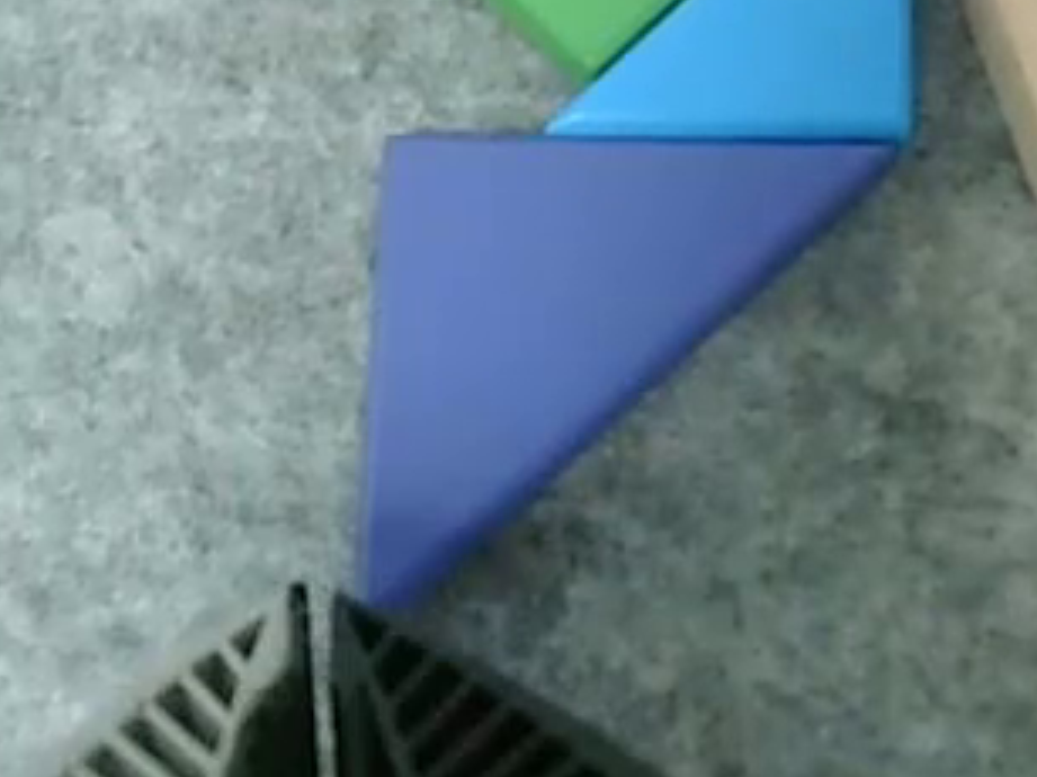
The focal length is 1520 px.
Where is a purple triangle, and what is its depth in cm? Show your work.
Pixel: (552, 271)
Endpoints: (412, 137), (644, 391)
Apparent span = √((644 − 412)² + (391 − 137)²) = 344 px
True span ≈ 3.3 cm
Distance from the camera = focal length × true span / apparent span = 1520 × 3.3 / 344 = 14.6 cm
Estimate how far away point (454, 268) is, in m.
0.141
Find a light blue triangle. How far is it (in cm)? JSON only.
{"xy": [795, 42], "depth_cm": 14.2}
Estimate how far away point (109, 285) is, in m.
0.154
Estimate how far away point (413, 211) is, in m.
0.142
